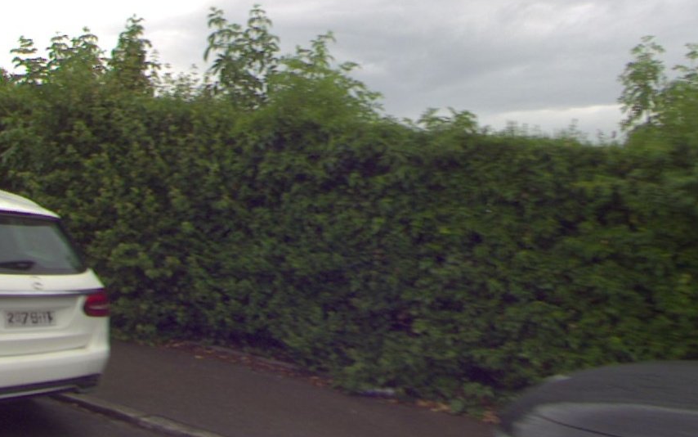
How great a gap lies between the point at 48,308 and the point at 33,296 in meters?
0.11

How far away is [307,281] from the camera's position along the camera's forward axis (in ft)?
23.9

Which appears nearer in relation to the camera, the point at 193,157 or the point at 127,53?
the point at 193,157

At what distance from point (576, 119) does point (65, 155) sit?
5.18 metres

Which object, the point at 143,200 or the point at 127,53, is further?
the point at 127,53

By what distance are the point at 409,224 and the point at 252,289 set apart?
64.5 inches

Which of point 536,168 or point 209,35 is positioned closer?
point 536,168

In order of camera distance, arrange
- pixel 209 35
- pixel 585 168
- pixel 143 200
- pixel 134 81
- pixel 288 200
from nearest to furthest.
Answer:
pixel 585 168, pixel 288 200, pixel 143 200, pixel 209 35, pixel 134 81

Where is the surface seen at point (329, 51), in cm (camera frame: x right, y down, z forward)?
(-22, -174, 875)

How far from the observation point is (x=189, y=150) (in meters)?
7.63

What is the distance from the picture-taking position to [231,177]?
766 centimetres

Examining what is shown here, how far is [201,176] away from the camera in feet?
25.3

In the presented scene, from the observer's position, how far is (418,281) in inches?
272

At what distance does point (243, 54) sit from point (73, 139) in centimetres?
202

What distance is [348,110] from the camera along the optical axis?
705 centimetres

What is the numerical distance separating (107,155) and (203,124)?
1.14 m

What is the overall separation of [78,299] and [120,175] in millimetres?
3465

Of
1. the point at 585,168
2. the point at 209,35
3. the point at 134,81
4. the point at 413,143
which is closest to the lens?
the point at 585,168

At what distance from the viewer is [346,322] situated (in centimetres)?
727

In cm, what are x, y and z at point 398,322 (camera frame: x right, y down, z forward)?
(44, 91, 737)

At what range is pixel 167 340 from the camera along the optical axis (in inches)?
311

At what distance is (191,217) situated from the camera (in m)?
7.73

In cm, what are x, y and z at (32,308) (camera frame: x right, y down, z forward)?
(-179, 49, 445)
